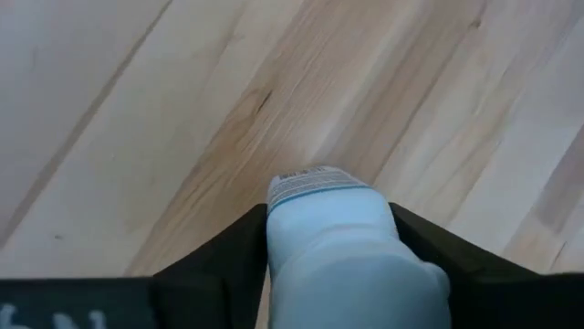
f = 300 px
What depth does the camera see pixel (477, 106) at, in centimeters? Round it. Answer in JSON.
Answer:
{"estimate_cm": 16}
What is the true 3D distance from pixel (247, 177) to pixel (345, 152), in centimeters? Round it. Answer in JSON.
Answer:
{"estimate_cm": 5}
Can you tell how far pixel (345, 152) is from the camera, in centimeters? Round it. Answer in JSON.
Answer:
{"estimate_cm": 14}
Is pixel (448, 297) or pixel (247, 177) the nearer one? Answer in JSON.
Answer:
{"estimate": "pixel (448, 297)"}
